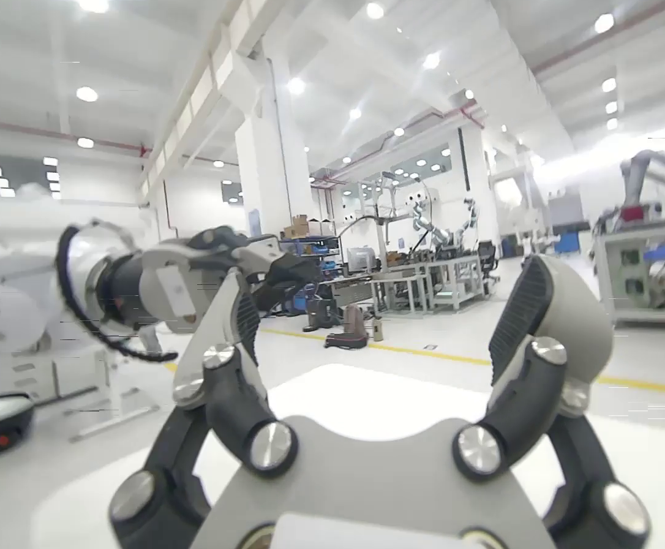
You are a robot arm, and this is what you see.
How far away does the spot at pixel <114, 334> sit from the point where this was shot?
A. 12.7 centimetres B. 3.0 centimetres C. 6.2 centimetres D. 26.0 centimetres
D
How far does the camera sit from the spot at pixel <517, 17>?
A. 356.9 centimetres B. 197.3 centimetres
A
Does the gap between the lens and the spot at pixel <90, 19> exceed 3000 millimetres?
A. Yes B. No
A
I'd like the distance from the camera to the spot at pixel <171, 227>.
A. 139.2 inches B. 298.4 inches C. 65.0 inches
B
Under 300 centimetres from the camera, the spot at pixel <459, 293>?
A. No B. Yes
A
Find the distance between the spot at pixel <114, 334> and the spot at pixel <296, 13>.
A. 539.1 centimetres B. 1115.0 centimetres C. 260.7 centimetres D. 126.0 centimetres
A
